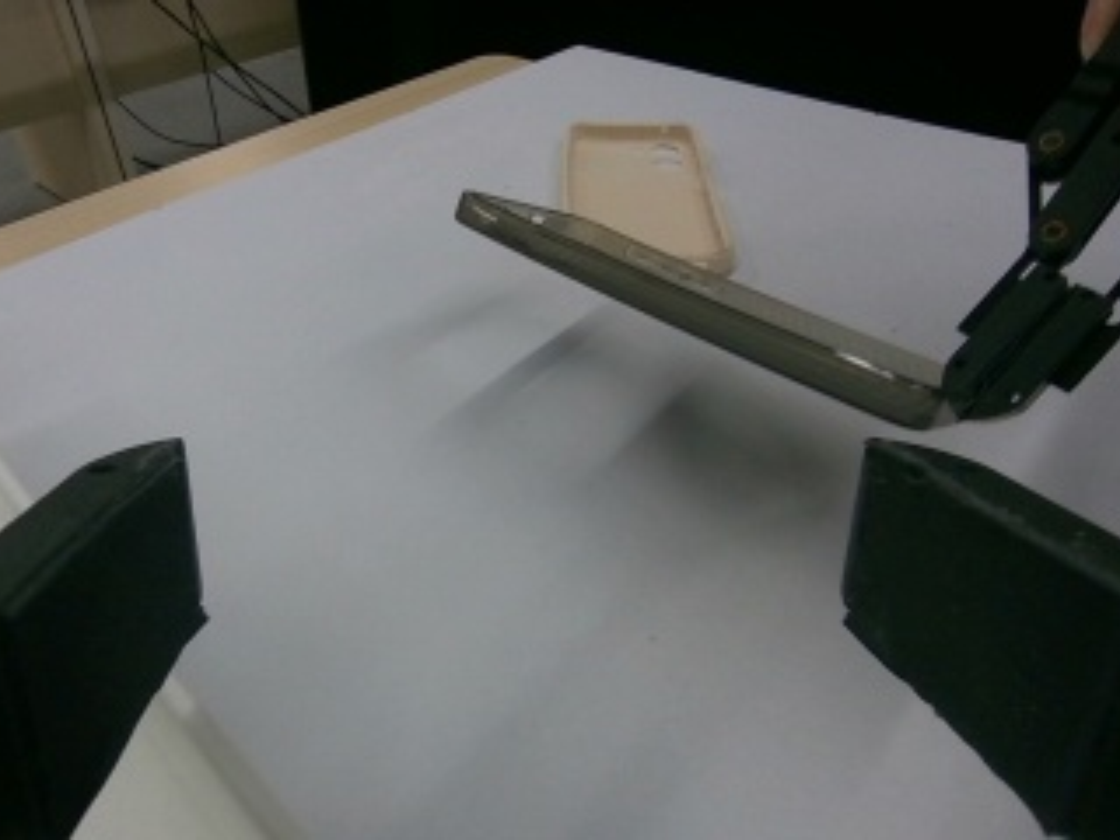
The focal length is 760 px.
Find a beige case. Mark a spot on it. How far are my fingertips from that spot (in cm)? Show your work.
Where the fingertips would meet: pixel (526, 471), depth ≈ 11.4 cm
Beige case: pixel (638, 187), depth ≈ 43.6 cm
Ahead = object depth - fingertip depth = 43.6 - 11.4 = 32.2 cm
Right of the fingertips ≈ 9.2 cm
Down from the fingertips ≈ -14.2 cm
Total distance = √(ahead² + right² + down²) = √(32.2² + 9.2² + (-14.2)²) = 36.4 cm
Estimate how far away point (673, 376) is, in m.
0.306
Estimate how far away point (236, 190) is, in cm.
44.4
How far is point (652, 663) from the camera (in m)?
0.210
